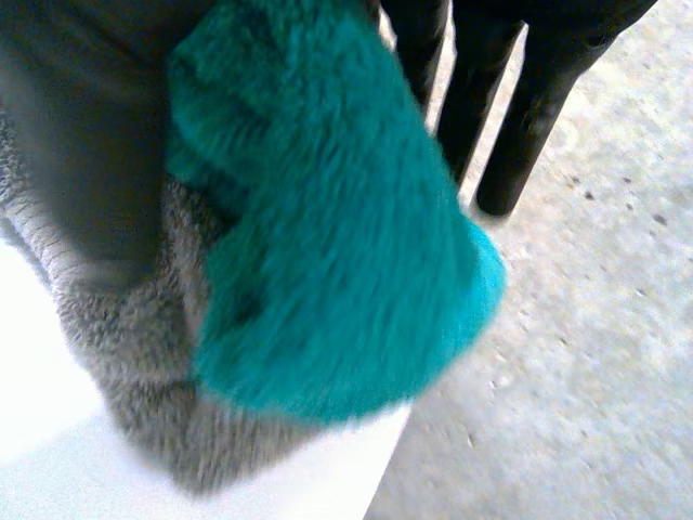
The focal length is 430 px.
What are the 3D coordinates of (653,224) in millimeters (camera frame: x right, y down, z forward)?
(336, -34, 457)

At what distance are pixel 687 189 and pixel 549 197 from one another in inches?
5.18

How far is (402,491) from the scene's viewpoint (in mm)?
582

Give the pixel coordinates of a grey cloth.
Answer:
(131, 326)

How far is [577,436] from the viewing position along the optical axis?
0.500 m

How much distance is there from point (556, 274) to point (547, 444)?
20.8cm

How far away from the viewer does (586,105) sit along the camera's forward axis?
470 mm

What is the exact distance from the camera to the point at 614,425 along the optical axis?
0.486 meters

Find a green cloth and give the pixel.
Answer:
(337, 228)

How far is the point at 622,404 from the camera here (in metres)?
0.481

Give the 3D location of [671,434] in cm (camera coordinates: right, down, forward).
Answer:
(36.3, 19.7, 46.7)

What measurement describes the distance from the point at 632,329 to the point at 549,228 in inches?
5.66

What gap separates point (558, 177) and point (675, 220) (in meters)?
0.125

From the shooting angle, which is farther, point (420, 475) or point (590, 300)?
point (420, 475)

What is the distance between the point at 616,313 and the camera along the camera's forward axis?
18.76 inches

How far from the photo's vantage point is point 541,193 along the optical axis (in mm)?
493

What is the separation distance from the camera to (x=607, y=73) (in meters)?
0.460
